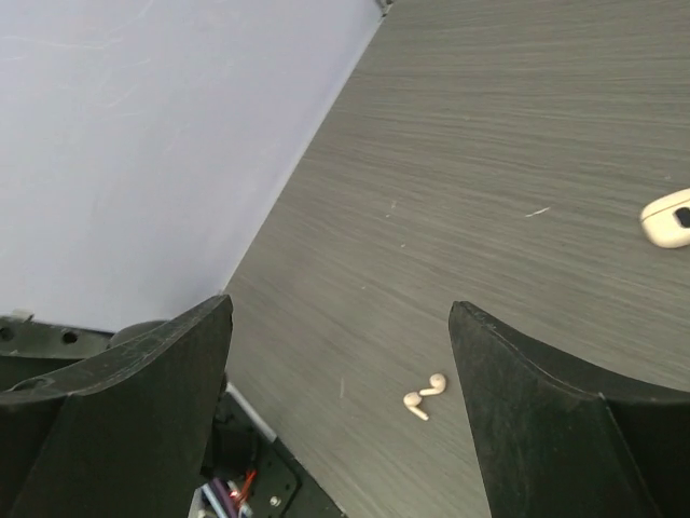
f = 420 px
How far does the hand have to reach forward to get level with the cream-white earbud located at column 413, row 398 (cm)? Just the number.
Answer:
8.4
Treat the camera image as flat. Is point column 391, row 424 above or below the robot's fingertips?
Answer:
below
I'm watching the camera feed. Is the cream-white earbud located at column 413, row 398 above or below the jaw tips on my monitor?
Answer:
below
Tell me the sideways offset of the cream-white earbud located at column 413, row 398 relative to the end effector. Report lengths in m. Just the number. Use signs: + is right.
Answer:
+0.070
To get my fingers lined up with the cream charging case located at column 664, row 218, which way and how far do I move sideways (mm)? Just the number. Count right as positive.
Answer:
+264
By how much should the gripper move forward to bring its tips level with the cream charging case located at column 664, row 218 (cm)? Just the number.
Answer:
16.6
